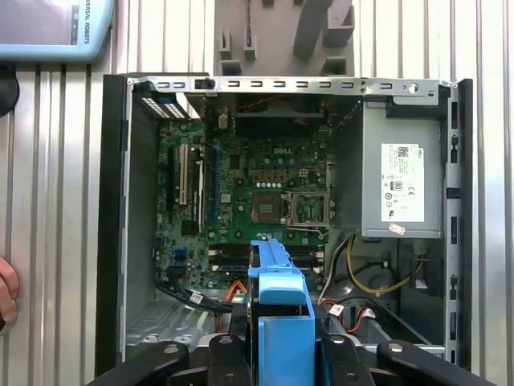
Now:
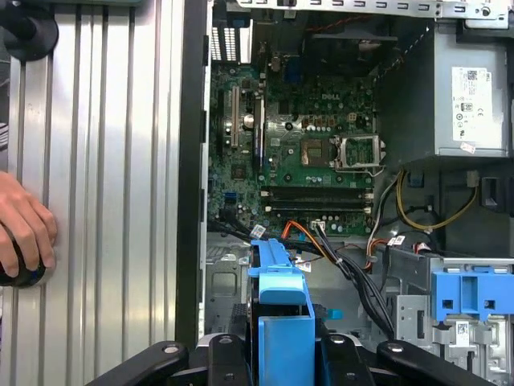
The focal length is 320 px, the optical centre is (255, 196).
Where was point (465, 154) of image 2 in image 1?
[394, 235]
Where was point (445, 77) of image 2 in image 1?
[374, 154]
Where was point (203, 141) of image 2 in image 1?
[123, 226]
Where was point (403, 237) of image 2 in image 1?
[342, 307]
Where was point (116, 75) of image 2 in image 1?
[73, 131]
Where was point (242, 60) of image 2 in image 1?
[193, 117]
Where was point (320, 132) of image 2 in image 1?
[271, 188]
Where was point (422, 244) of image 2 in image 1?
[367, 311]
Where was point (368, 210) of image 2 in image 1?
[317, 269]
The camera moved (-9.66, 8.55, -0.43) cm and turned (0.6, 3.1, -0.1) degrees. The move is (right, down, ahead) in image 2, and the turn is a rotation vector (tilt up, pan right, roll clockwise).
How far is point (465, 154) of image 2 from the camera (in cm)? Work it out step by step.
In image 1: (394, 235)
Lens distortion: small
Corrected for the turn = (394, 235) rotated by (-0.6, -3.1, 0.1) degrees = (374, 238)
Parallax in x = 374 − 465 = -91 px
Pixels from centre = 374 − 255 = 119 px
Depth = (focal length × move right − pixels from centre × move ahead) / parallax = (320 × (-9.66) − 119 × (-0.43)) / (-91) = (-3091.2 − (-51.17)) / (-91) = -3040.03 / (-91) = 33.4 cm
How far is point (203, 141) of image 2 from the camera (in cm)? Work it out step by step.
In image 1: (123, 226)
Lens distortion: small
Corrected for the turn = (123, 226) rotated by (-0.6, -3.1, 0.1) degrees = (102, 230)
Parallax in x = 102 − 203 = -101 px
Pixels from centre = 102 − 255 = -153 px
Depth = (focal length × move right − pixels from centre × move ahead) / parallax = (320 × (-9.66) − (-153) × (-0.43)) / (-101) = (-3091.2 − 65.79) / (-101) = -3156.99 / (-101) = 31.3 cm
